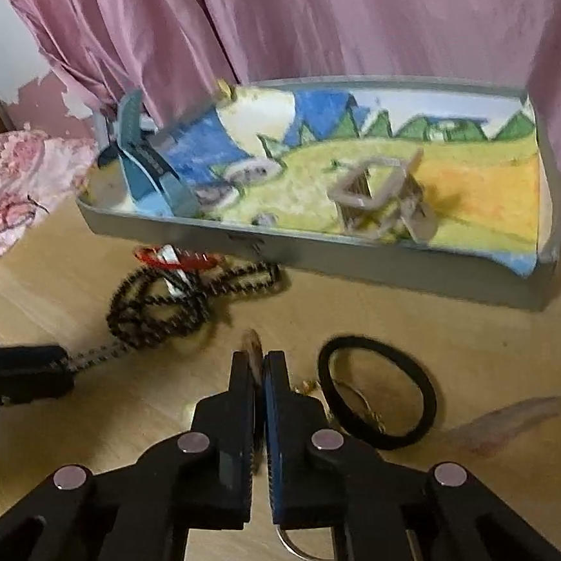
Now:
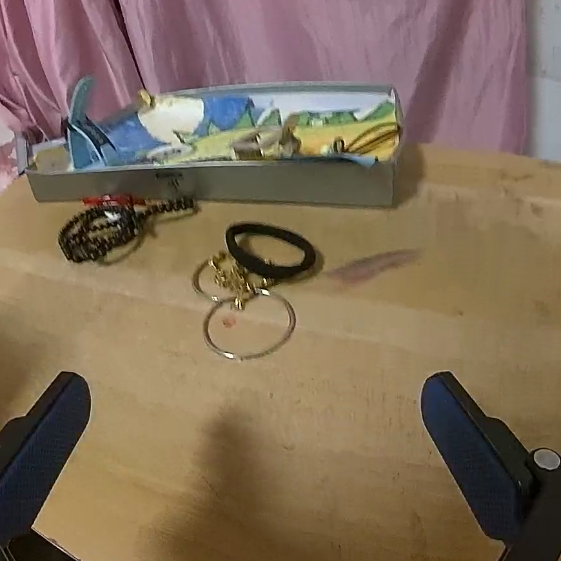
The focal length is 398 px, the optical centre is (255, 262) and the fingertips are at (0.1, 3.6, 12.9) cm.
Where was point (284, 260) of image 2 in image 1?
[395, 425]
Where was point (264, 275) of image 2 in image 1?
[367, 440]
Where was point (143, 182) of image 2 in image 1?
[214, 241]
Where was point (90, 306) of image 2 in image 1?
[142, 433]
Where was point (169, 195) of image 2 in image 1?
[249, 257]
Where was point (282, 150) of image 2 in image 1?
[400, 210]
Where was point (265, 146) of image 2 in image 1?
[379, 206]
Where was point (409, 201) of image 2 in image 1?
[559, 298]
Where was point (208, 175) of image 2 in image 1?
[300, 247]
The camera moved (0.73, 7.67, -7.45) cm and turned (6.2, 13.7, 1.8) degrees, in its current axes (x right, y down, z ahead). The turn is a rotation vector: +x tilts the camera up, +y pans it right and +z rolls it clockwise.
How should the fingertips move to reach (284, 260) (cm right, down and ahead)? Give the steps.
Match in image 1: (395, 425)
Lens distortion: significant, but it mostly cancels in the depth
Without the rotation = (395, 425) rotated by (-6.2, -13.7, -1.8) degrees = (304, 464)
Shift in y = 464 − 260 = 204 px
Pixels from centre = 464 − 262 = 202 px
Depth = (focal length × move down − pixels from centre × move ahead) ÷ shift = (398 × 7.67 − 202 × (-7.45)) ÷ 204 = (3052.66 − (-1504.9)) ÷ 204 = 4557.56 ÷ 204 = 22.3 cm
Right of the camera = (x − centre x) × depth ÷ focal length = (284 − 255) × 22.3 ÷ 398 = 1.6 cm
Down from the camera = (y − centre y) × depth ÷ focal length = (260 − 262) × 22.3 ÷ 398 = -0.1 cm
Offset = (right, down, depth) − fingertips = (1.6, -0.1, 22.3) − (0.1, 3.6, 12.9) = (1.5, -3.7, 9.4) cm
If I closed now, would that point be between the fingertips? no
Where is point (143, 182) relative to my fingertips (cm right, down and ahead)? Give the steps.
Match in image 1: (214, 241)
Lens distortion: small
Without the rotation = (214, 241) rotated by (-6.2, -13.7, -1.8) degrees = (113, 287)
Shift in y = 287 − 182 = 105 px
Pixels from centre = 287 − 262 = 25 px
Depth = (focal length × move down − pixels from centre × move ahead) ÷ shift = (398 × 7.67 − 25 × (-7.45)) ÷ 105 = (3052.66 − (-186.25)) ÷ 105 = 3238.91 ÷ 105 = 30.8 cm
Right of the camera ≈ -9.1 cm
Down from the camera ≈ -6.5 cm
Offset = (right, down, depth) − fingertips = (-9.1, -6.5, 30.8) − (0.1, 3.6, 12.9) = (-9.2, -10.1, 17.9) cm
If I closed now, would that point be between the fingertips? no
